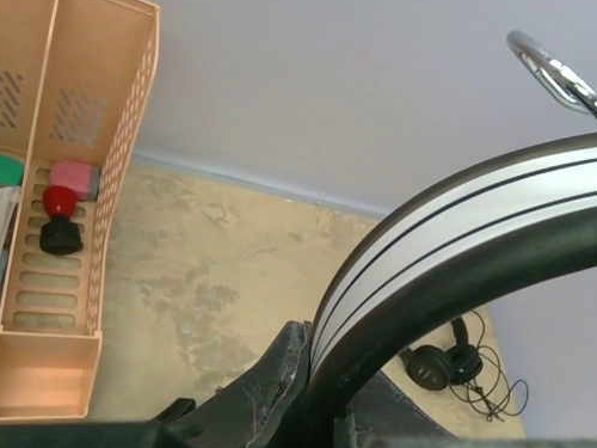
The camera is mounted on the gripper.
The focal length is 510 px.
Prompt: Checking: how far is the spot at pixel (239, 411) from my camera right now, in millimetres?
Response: 81

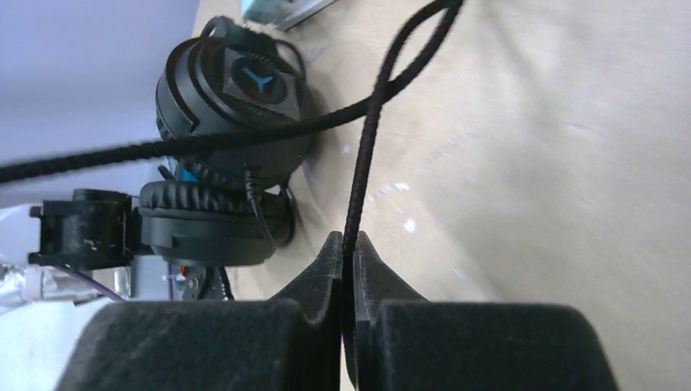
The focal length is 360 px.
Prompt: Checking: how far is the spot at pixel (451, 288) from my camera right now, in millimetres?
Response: 168

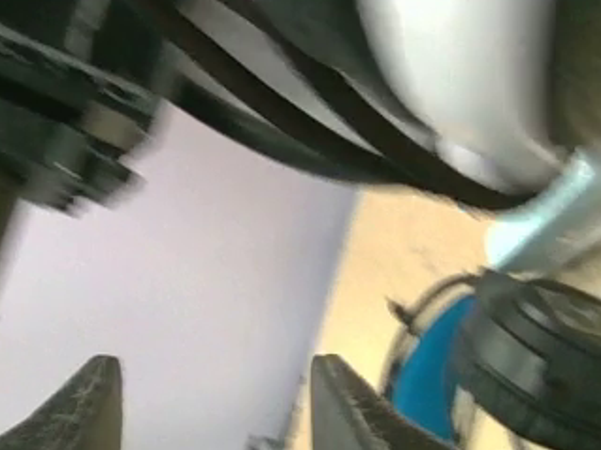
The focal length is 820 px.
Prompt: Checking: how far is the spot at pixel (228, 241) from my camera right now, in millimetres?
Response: 781

